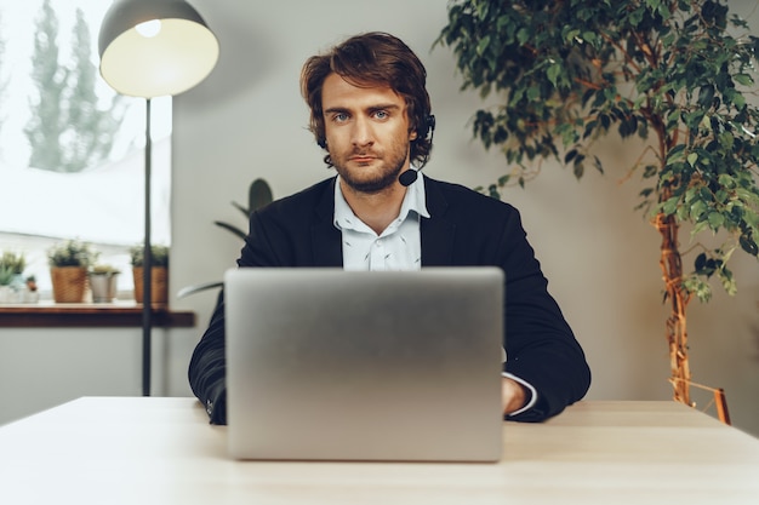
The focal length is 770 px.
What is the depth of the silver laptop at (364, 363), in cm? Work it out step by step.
Edge pixels: (225, 363), (502, 363)
Real span ≈ 31.4 cm
Span in pixels = 502 - 225 = 277 px
Distance = focal length * real span / span in pixels = 770 * 31.4 / 277 = 87.3 cm
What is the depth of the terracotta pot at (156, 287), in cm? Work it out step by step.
Edge pixels: (155, 266), (155, 307)
Real span ≈ 16.0 cm
Span in pixels = 307 - 266 = 41 px
Distance = focal length * real span / span in pixels = 770 * 16.0 / 41 = 300.5 cm
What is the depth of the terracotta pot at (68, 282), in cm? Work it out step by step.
Edge pixels: (68, 266), (68, 303)
Real span ≈ 14.5 cm
Span in pixels = 303 - 266 = 37 px
Distance = focal length * real span / span in pixels = 770 * 14.5 / 37 = 301.8 cm
